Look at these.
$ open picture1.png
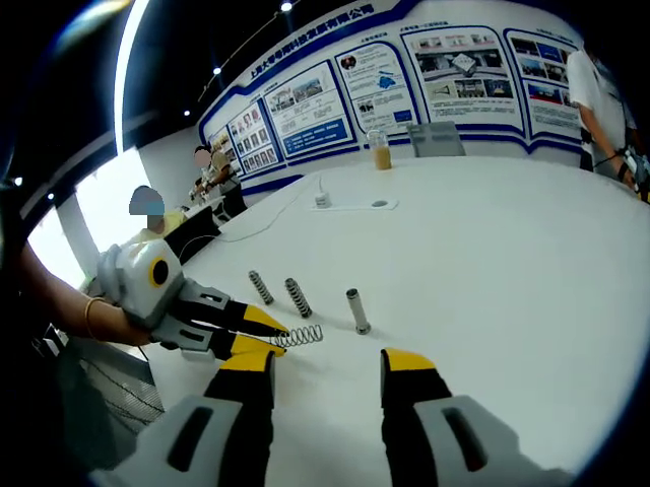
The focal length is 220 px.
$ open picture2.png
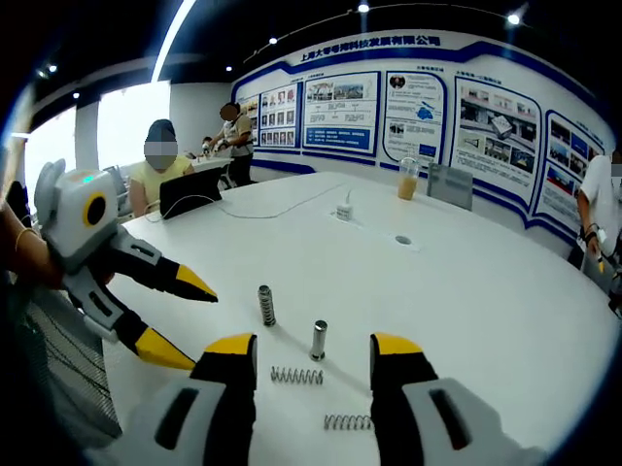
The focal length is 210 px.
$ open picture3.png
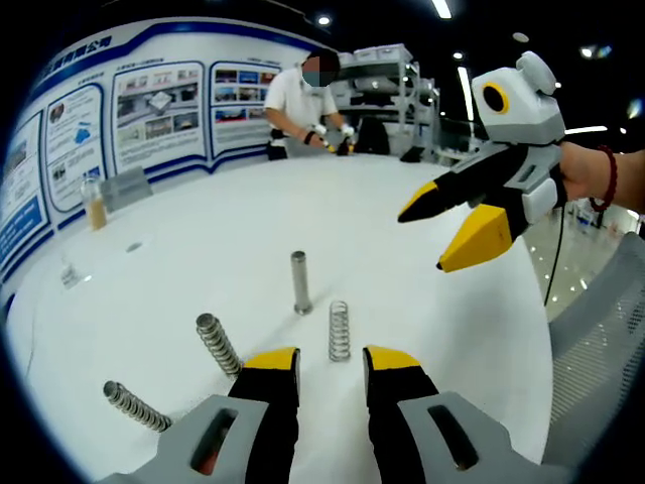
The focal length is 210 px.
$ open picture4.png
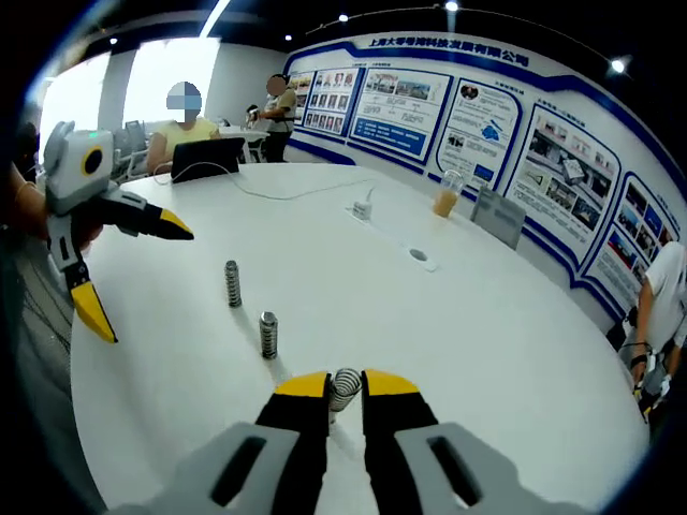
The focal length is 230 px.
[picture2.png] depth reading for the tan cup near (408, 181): 2.4 feet
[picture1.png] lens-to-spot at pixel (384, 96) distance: 5.4 feet
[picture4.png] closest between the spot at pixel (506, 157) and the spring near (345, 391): the spring near (345, 391)
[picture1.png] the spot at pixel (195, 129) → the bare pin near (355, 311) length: 17.5 feet
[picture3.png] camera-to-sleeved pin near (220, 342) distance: 0.4 feet
